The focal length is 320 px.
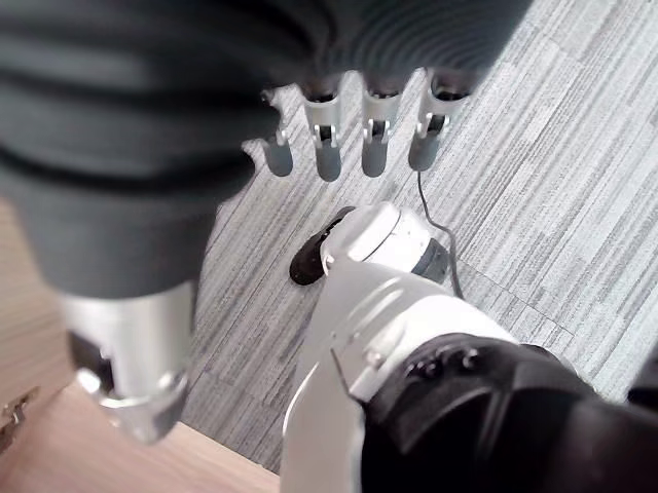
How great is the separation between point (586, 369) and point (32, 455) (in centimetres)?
96.7

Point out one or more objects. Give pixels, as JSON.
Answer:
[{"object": "striped grey carpet", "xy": [535, 185]}]

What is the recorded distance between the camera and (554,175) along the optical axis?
1.866ft

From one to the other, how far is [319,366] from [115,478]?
58.2cm

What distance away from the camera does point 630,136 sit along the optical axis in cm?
56.7

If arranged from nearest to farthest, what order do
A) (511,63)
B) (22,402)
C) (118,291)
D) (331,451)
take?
(118,291), (331,451), (22,402), (511,63)

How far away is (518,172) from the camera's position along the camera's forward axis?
55.8 cm

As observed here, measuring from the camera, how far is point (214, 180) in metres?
0.06

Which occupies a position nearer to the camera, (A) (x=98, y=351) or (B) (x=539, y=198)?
(A) (x=98, y=351)

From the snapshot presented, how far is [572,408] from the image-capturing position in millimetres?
74

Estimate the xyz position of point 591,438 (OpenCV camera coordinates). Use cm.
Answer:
(5.8, 3.6, 6.7)

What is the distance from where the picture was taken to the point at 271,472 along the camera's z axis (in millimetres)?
592

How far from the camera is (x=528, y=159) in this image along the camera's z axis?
0.56 metres

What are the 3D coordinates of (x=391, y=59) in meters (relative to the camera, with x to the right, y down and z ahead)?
(0.018, -0.047, 0.075)

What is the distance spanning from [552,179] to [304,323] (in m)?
0.50

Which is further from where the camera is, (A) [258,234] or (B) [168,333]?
(A) [258,234]

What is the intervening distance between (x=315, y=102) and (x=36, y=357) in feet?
1.64

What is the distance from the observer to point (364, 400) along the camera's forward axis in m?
0.11
